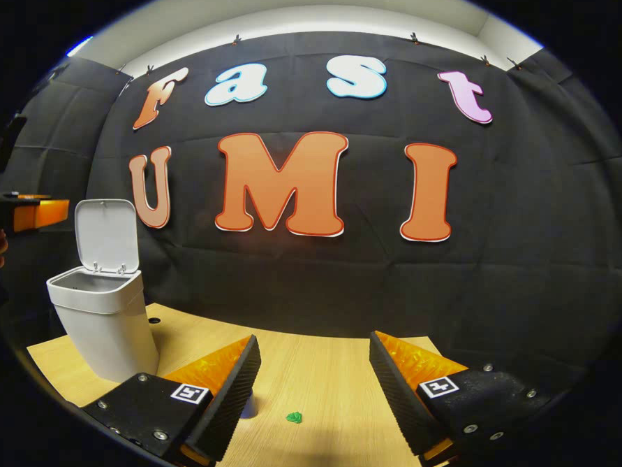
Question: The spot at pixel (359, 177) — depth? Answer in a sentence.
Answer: The spot at pixel (359, 177) appears at a camera distance of 0.539 meters.

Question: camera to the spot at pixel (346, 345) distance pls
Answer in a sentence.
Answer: The spot at pixel (346, 345) is at a depth of 0.599 meters.

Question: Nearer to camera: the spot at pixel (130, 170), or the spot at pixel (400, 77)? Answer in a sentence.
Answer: Between the spot at pixel (130, 170) and the spot at pixel (400, 77), the lens is nearest to the spot at pixel (400, 77).

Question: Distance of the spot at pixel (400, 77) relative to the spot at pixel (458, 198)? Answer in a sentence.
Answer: The spot at pixel (400, 77) lies at a distance from the spot at pixel (458, 198) of about 0.464 meters.

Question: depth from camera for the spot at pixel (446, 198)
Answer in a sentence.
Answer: The picture puts the spot at pixel (446, 198) at a depth of 0.517 meters.

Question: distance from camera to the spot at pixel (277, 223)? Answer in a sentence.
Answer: From the lens, the spot at pixel (277, 223) is about 0.580 meters away.

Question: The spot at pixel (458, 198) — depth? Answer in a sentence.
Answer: From the lens, the spot at pixel (458, 198) is about 0.513 meters away.

